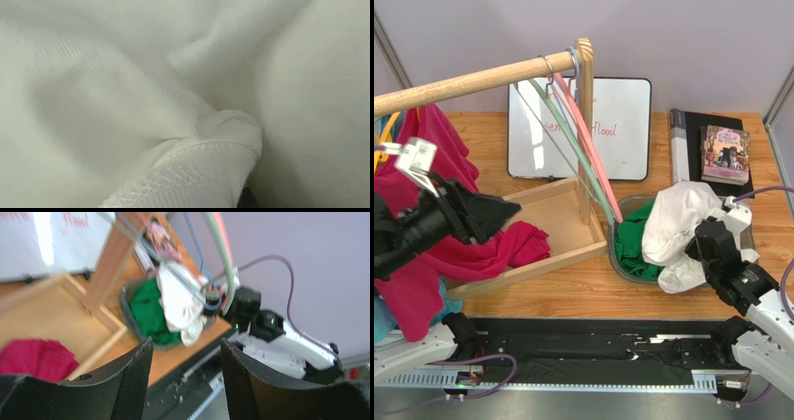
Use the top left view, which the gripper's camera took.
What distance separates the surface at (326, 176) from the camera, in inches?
6.0in.
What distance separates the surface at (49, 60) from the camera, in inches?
5.6in.
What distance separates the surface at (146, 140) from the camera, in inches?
5.5in.
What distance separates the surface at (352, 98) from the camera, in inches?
6.0in.
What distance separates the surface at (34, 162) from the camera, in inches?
5.6in.
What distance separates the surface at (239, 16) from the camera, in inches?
6.1in.
